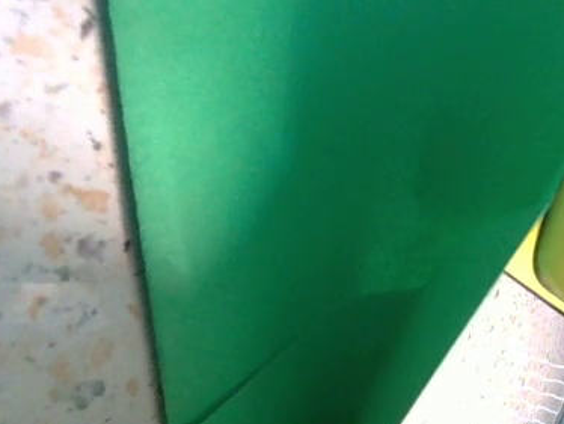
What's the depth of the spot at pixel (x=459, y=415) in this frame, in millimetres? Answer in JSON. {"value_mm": 168}
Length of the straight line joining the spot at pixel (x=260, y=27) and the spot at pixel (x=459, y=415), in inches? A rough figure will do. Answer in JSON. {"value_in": 6}
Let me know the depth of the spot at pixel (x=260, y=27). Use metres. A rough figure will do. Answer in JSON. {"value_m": 0.06}
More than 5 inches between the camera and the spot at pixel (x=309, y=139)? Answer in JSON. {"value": false}
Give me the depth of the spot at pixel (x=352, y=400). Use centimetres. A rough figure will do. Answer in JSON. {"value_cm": 9}
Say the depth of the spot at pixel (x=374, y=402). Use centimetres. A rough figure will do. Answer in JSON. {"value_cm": 8}
